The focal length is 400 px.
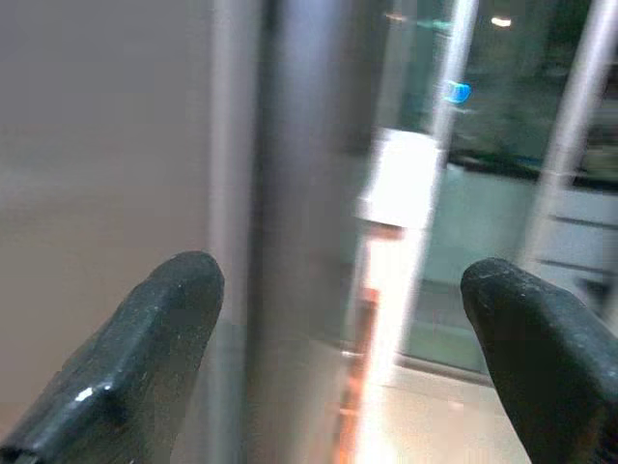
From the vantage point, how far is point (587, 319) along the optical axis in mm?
66

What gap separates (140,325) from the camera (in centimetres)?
6.2

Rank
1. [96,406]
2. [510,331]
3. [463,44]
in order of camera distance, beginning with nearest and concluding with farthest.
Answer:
[96,406] → [510,331] → [463,44]

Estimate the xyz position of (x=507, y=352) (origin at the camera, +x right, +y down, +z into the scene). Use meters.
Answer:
(0.039, 0.024, 0.078)

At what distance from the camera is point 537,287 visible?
0.251ft

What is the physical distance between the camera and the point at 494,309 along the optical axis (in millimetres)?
83

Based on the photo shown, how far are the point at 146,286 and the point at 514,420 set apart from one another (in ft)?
0.24

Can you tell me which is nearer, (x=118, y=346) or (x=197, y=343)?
(x=118, y=346)

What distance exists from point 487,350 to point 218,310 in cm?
6.5

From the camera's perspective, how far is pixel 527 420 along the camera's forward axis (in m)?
0.07

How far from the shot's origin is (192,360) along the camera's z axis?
81 mm

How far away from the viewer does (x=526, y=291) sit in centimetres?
7.7

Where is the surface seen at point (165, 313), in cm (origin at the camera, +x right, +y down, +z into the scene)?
(-2.5, 1.4, 6.8)

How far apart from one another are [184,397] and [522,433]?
0.202 feet

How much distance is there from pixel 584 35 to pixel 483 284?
128.6cm

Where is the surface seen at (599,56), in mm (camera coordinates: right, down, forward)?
(768, -466, 1050)

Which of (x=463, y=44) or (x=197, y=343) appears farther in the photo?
(x=463, y=44)

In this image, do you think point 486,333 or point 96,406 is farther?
point 486,333

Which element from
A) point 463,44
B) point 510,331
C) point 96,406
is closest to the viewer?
point 96,406

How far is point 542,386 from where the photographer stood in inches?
2.62

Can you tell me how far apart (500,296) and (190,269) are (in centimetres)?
6.5

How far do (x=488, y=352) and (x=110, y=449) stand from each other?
0.243 feet

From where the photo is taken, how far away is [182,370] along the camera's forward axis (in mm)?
77
